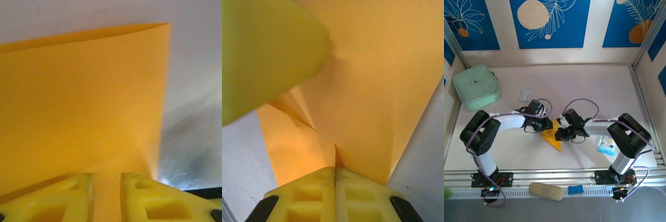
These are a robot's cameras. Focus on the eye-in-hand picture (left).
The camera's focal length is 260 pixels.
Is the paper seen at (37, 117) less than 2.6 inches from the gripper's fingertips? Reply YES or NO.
YES
